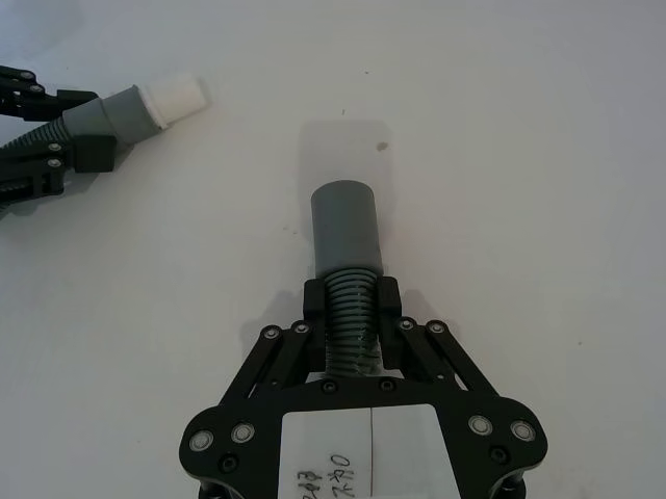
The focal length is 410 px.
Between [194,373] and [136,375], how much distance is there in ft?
0.08

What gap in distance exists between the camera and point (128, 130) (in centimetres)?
18.4

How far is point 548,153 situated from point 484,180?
3.0 centimetres

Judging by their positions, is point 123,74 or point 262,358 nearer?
point 262,358

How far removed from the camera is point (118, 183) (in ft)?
0.62

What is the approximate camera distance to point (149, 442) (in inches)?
6.02

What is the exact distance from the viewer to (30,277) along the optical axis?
179mm

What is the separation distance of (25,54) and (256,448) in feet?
0.81

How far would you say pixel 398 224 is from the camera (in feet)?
0.56

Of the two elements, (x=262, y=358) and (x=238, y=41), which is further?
(x=238, y=41)

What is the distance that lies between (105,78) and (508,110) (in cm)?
19.9

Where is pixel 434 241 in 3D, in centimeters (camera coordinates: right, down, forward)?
(4.0, -0.3, 16.5)

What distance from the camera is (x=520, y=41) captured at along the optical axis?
7.54 inches

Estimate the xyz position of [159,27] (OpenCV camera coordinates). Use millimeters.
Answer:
(-94, -119, 216)

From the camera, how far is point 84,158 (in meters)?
0.18

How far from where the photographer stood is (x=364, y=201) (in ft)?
0.56

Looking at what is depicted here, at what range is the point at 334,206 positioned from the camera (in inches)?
6.72

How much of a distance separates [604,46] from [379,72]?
0.10 m

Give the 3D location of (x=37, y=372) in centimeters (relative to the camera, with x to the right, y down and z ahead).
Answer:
(-12.1, 5.0, 16.5)

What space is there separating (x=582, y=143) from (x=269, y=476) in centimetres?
17.4
